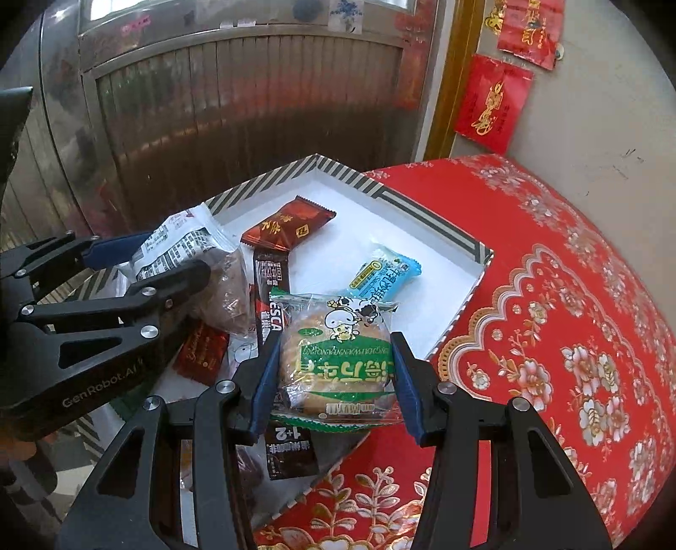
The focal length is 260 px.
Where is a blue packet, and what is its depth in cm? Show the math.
Pixel: (379, 279)
Opposite edges: (364, 264), (398, 289)
Size in pixels = √((398 − 364)² + (289 − 264)²) = 42 px
Actual size ≈ 3.1 cm
Distance = focal length × actual size / size in pixels = 260 × 3.1 / 42 = 19.2 cm
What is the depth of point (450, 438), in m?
0.054
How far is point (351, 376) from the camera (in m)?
0.097
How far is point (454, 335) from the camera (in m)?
0.187
